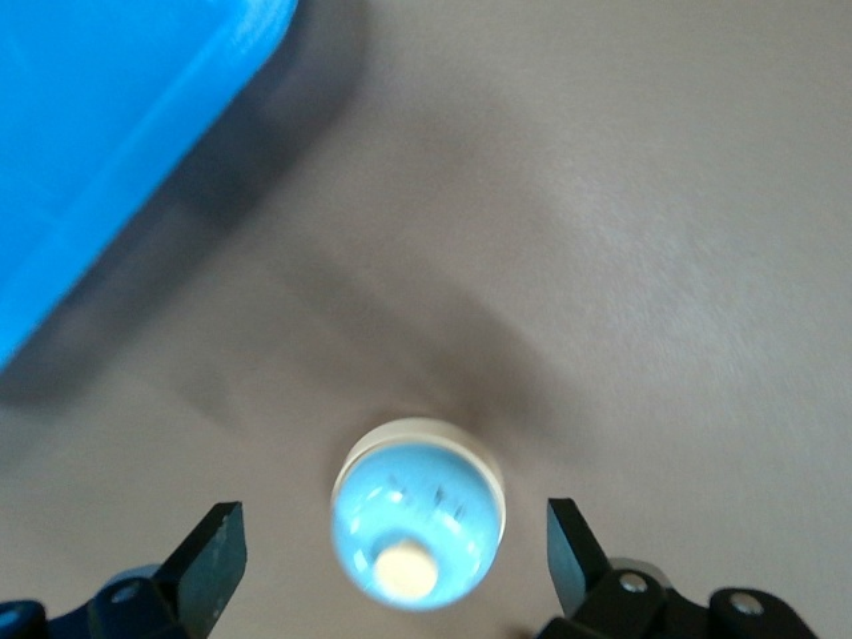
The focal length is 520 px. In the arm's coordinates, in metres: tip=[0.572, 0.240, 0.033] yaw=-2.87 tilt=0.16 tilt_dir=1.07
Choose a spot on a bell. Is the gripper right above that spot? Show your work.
Bell: at (420, 527)
Spot straight below the gripper: (395, 509)
Error right in the image: about 0.008 m
Error up in the image: about -0.003 m
Image right, in the arm's axes = (cos(yaw), sin(yaw)) = (cos(-2.87), sin(-2.87)) = (-0.963, -0.268)
Image up, in the arm's axes = (-sin(yaw), cos(yaw)) = (0.268, -0.963)
Move = error right * image right + error up * image up = 0.008 * (-0.963, -0.268) + (-0.003) * (0.268, -0.963) = (-0.009, 0.001) m
Goal = tip + move = (0.572, 0.240) + (-0.009, 0.001) = (0.563, 0.241) m
Distance to move = sqrt((-0.009)^2 + 0.001^2) = 0.009 m
Lined up (within 0.02 m)? 0.009 < 0.02, so yes
